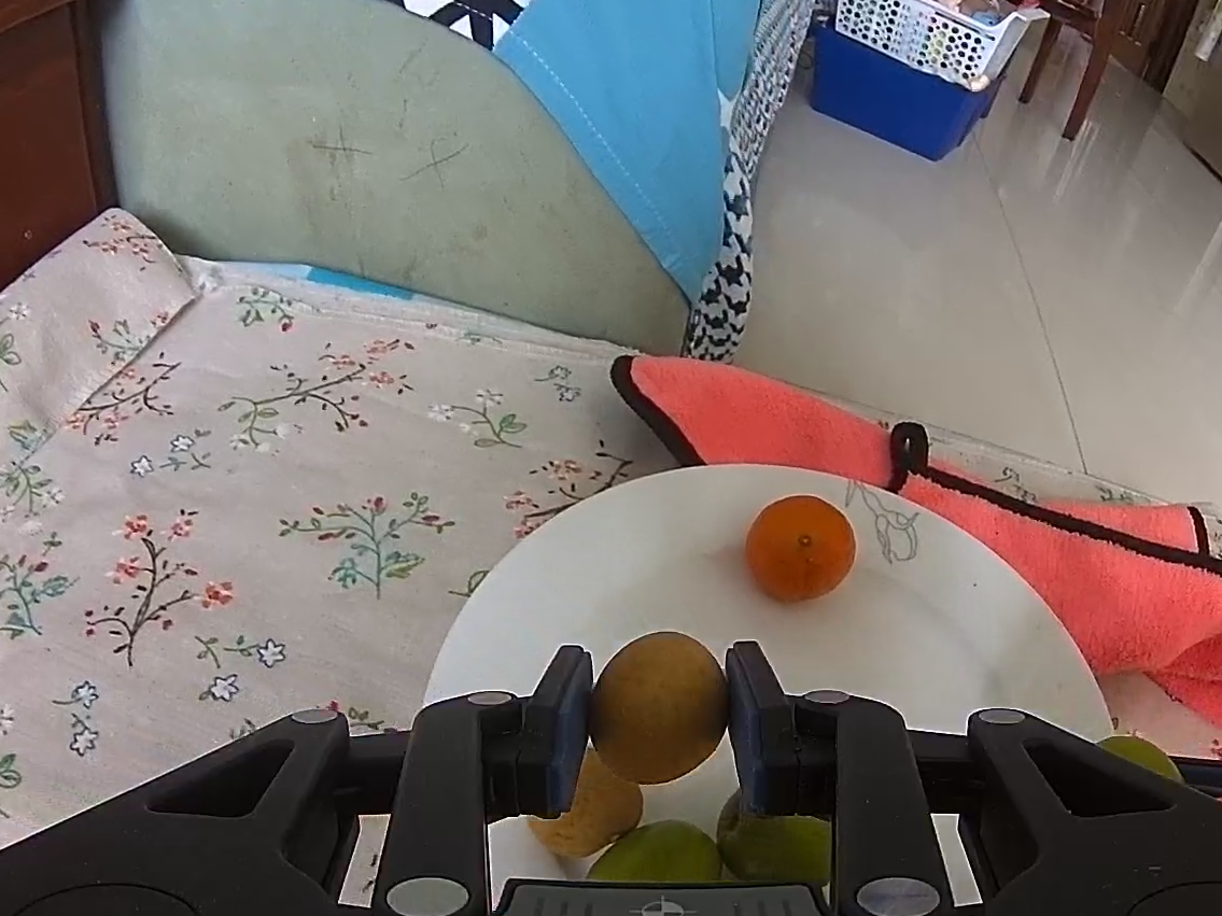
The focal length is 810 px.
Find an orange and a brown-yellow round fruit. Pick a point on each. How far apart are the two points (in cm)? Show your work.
Orange: pixel (799, 547), depth ≈ 23.6 cm
Brown-yellow round fruit: pixel (659, 706), depth ≈ 12.9 cm
Difference in the image plane ≈ 4.4 cm
Depth difference = 23.6 − 12.9 = 10.7 cm
Total distance = √(difference in the image plane² + depth difference²) = √(4.4² + 10.7²) = 11.6 cm
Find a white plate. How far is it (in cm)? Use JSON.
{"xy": [944, 642], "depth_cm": 24.5}
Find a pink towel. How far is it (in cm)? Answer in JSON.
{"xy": [1095, 577], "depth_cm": 24.6}
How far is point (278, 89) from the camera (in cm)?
30.0
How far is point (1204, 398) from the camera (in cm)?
110.8
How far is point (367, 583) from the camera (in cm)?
24.1
